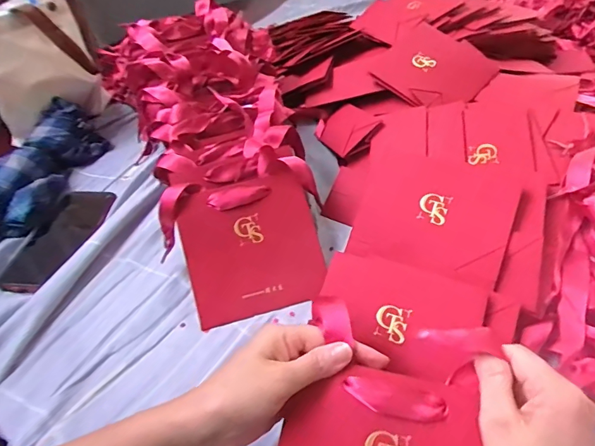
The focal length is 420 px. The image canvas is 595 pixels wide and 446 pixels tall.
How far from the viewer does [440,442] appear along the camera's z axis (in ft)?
0.88

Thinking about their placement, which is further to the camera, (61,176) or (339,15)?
(339,15)

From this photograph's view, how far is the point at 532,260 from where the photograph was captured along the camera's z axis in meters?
0.38

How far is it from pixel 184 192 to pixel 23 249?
0.810ft

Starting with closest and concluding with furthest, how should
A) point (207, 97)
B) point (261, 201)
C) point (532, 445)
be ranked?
point (532, 445)
point (261, 201)
point (207, 97)

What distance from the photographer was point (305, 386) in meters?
0.29

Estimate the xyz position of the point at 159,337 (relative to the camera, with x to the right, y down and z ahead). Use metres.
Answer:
(-0.137, 0.114, 0.418)

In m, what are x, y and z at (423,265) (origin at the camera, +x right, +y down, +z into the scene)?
(0.118, 0.039, 0.393)

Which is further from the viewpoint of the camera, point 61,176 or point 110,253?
point 61,176

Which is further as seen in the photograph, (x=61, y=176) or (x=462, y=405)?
(x=61, y=176)

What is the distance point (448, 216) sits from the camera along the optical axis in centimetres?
40.8

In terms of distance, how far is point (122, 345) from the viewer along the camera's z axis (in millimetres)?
409

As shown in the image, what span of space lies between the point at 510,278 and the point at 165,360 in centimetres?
32.6

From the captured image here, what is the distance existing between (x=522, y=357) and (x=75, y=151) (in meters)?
0.62

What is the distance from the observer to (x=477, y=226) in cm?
39.6

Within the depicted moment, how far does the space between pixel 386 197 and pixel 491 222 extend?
0.10m

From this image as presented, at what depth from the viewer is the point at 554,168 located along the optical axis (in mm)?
462

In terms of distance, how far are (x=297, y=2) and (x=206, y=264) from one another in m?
0.95

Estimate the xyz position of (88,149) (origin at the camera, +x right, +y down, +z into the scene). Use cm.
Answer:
(-32.0, -11.3, 64.2)

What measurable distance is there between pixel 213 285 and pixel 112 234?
0.546ft

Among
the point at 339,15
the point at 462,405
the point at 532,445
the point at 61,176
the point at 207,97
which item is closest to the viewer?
the point at 532,445

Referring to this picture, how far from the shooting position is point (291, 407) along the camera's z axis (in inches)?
11.47

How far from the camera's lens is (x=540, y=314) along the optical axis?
36.6cm
